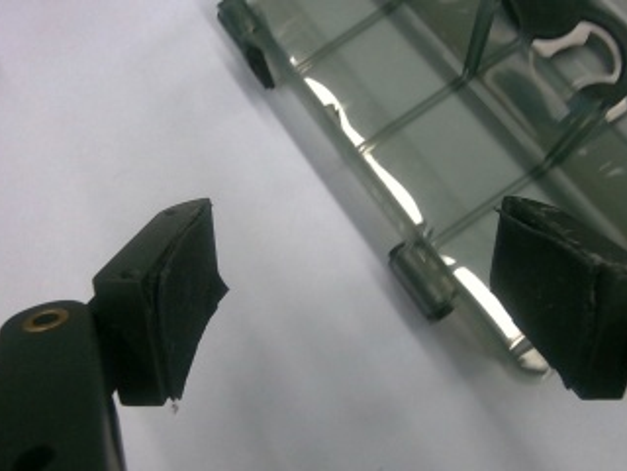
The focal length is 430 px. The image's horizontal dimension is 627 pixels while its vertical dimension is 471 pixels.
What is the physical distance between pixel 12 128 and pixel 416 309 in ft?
0.688

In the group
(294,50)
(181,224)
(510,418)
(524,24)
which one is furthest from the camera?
(294,50)

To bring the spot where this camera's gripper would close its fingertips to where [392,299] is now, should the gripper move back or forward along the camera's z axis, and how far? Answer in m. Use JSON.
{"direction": "forward", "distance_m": 0.049}

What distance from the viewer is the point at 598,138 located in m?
0.161

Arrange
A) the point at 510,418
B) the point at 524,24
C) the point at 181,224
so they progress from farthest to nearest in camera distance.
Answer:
the point at 524,24, the point at 510,418, the point at 181,224

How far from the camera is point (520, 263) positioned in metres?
0.090

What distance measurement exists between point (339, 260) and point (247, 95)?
86mm

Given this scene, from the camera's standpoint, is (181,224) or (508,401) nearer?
(181,224)

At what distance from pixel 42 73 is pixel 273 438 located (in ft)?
0.682

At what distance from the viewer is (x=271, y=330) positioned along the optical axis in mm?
166

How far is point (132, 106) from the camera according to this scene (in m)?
0.201

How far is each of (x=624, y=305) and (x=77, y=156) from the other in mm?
214

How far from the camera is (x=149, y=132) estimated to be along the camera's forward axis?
0.196 m

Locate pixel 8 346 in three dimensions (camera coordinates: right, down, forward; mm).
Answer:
(-45, 16, 64)

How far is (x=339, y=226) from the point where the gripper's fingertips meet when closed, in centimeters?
6.0

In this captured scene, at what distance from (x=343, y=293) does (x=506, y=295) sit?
0.077m

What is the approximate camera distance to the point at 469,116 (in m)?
0.172

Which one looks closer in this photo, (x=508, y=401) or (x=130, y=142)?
(x=508, y=401)

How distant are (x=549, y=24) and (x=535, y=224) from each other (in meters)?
0.122

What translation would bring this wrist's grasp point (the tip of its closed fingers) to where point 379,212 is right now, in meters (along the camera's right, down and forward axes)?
(0.015, -0.015, 0.058)

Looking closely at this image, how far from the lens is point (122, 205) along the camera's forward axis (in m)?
0.190

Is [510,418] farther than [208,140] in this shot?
No

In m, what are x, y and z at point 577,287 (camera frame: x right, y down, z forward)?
(0.046, 0.009, 0.073)

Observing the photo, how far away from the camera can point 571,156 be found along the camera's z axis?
0.161 metres

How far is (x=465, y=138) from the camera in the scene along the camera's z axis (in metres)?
0.171

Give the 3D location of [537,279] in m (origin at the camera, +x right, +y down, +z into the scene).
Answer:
(0.045, 0.009, 0.085)

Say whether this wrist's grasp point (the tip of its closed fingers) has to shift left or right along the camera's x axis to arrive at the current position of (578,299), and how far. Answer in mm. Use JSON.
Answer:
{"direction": "right", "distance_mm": 35}
